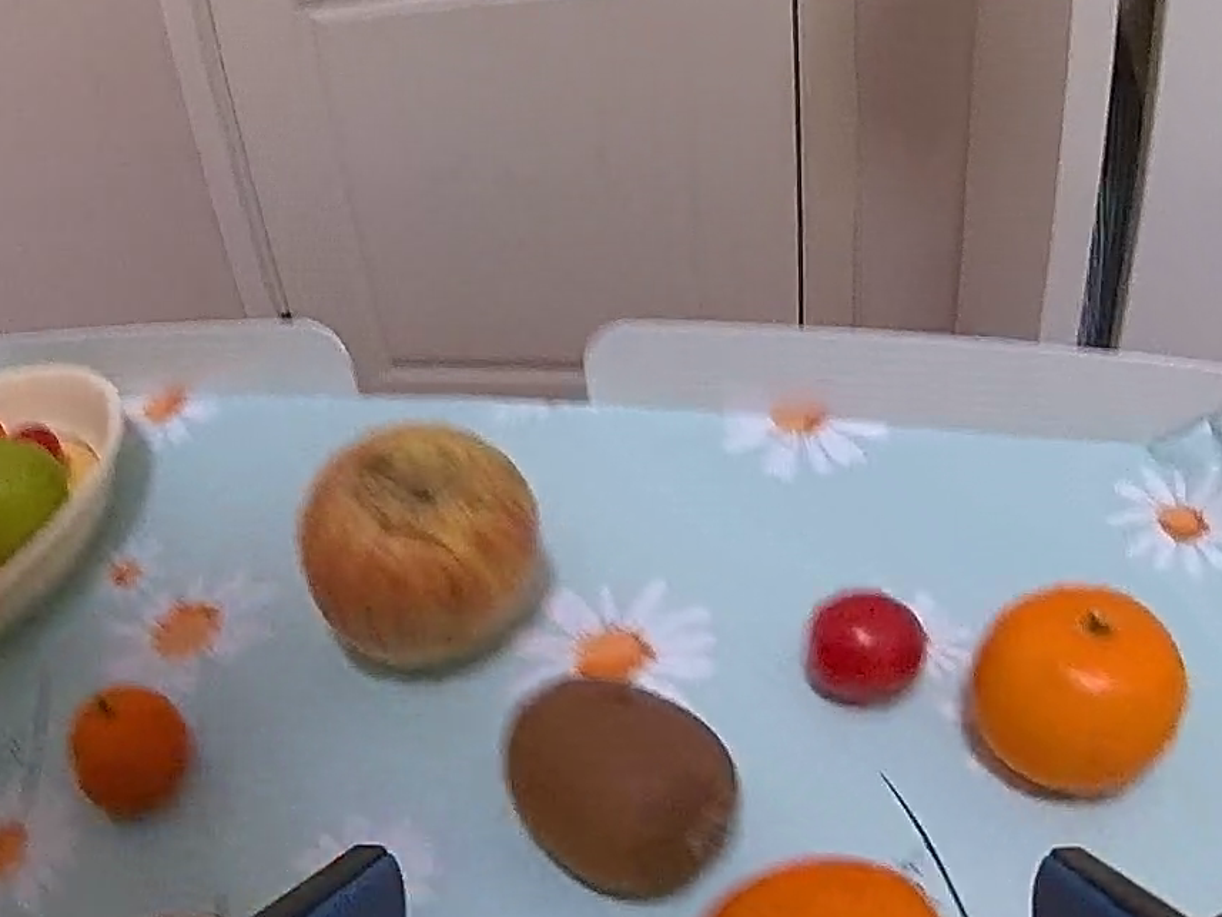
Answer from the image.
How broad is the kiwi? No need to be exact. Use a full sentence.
The width of the kiwi is 6 centimeters.
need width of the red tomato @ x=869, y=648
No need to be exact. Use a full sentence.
A grasp on the red tomato @ x=869, y=648 requires a jaw opening of about 3 centimeters.
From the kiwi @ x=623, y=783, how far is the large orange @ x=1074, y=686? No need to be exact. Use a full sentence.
A string stretched from the kiwi @ x=623, y=783 to the large orange @ x=1074, y=686 would measure 11 centimeters.
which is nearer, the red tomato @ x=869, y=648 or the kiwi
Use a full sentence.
The red tomato @ x=869, y=648 and the kiwi differ in depth, and the closer of them is the kiwi.
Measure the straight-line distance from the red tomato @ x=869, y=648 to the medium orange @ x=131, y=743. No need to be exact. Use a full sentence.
The distance from the red tomato @ x=869, y=648 to the medium orange @ x=131, y=743 is 21 centimeters.
